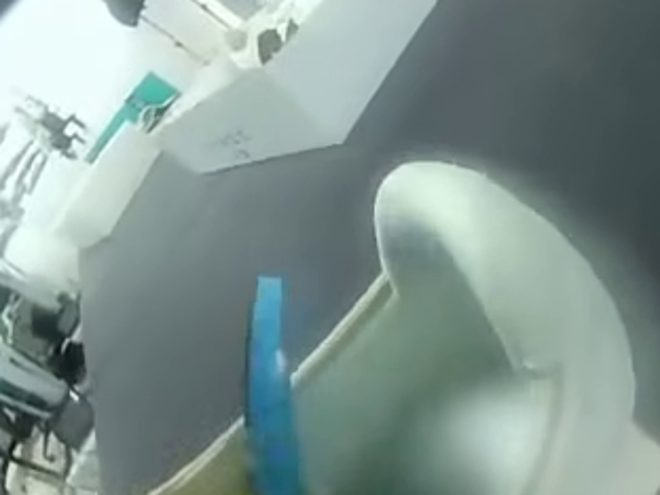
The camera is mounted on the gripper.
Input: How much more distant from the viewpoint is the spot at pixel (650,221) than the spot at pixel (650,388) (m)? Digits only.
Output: 0.04
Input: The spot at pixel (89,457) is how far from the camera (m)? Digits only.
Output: 1.60
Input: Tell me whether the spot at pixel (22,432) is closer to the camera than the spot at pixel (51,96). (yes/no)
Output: yes
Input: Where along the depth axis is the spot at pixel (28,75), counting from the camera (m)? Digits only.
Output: 3.38
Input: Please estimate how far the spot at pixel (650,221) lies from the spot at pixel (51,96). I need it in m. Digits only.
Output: 4.62
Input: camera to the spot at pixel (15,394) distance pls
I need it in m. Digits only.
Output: 1.75
